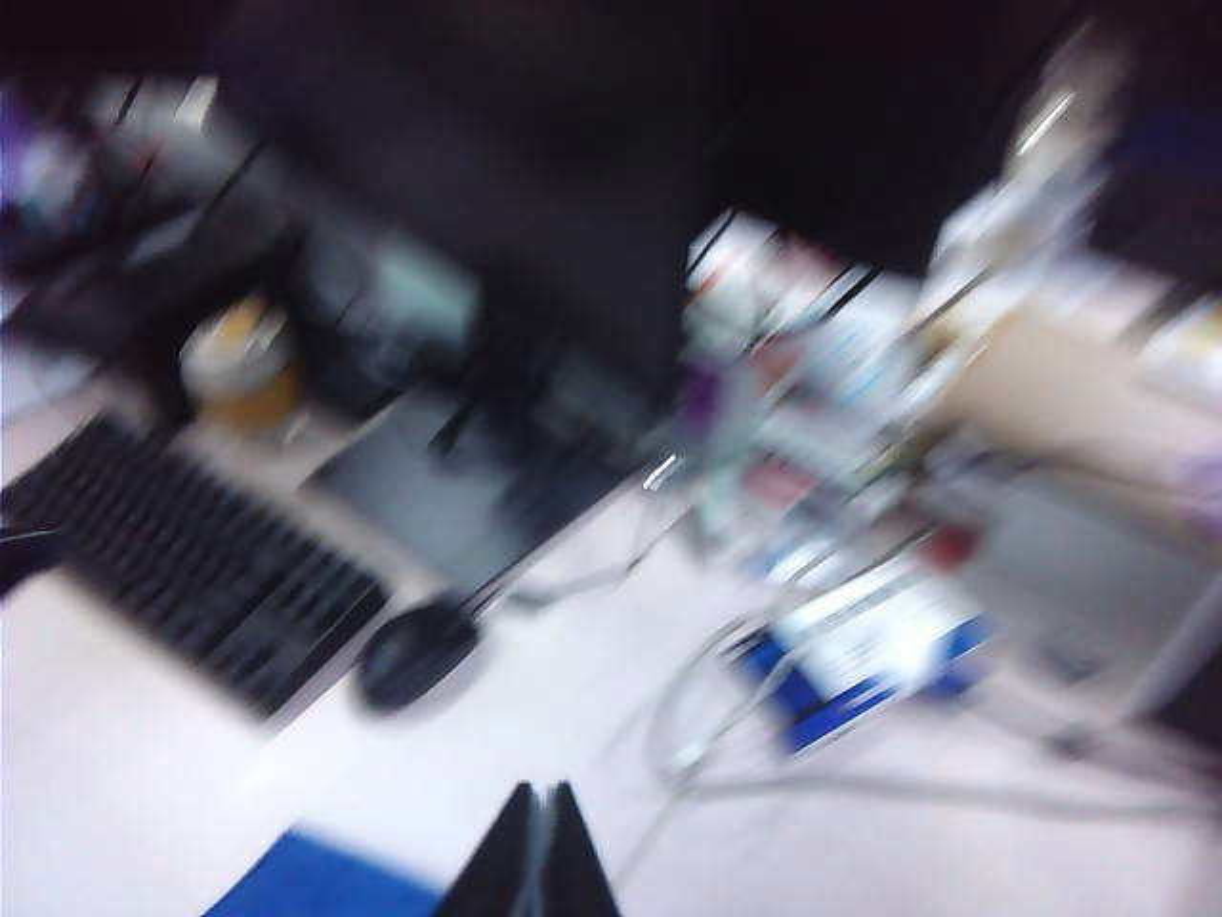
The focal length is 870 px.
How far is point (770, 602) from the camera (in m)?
0.74
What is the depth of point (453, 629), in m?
0.69
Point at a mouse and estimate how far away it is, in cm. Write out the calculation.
Pixel: (415, 652)
Edges: (358, 700), (464, 606)
Apparent size = √((464 - 358)² + (700 - 606)²) = 142 px
Physical size ≈ 10.5 cm
Depth = focal length · physical size / apparent size = 870 · 10.5 / 142 = 64.3 cm
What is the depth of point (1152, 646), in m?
0.63
